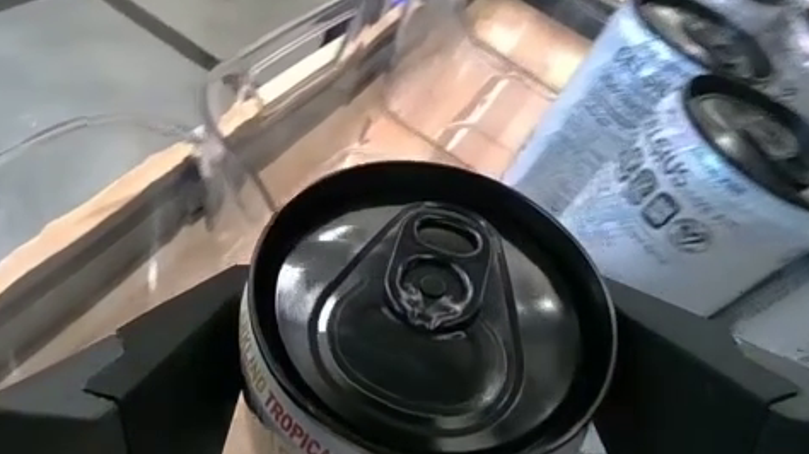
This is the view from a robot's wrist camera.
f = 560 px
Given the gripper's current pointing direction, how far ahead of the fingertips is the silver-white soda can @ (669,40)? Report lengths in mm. 91 mm
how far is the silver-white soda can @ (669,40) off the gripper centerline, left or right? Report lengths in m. Right: 0.090 m
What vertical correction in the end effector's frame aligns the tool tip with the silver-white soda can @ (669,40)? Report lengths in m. Up: 0.042 m
